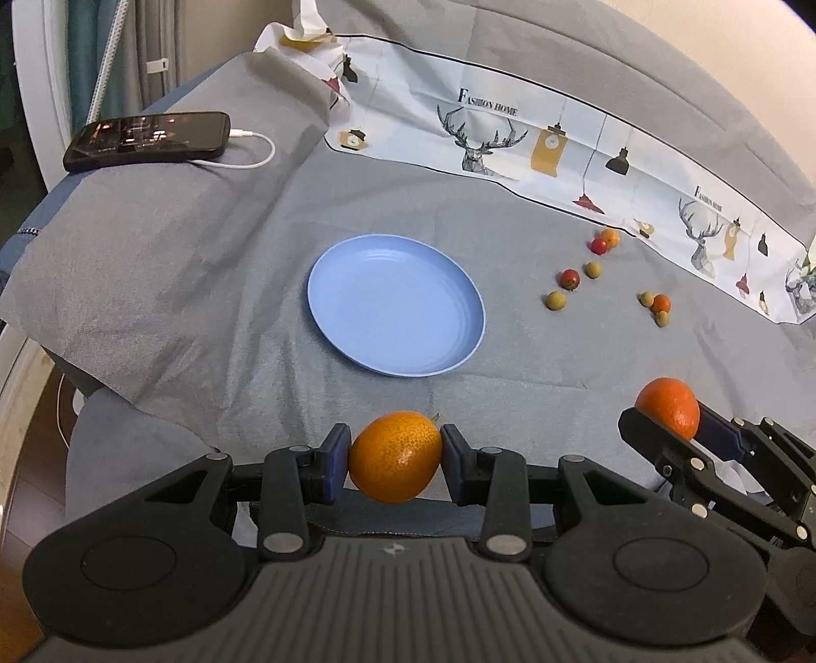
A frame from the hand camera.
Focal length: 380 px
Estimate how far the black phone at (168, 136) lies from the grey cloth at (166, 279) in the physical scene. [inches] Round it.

6 inches.

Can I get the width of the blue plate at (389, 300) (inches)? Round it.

8 inches.

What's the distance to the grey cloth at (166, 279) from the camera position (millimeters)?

229 millimeters.

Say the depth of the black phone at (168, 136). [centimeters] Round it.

25 centimeters.

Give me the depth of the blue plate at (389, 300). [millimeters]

412 millimeters.

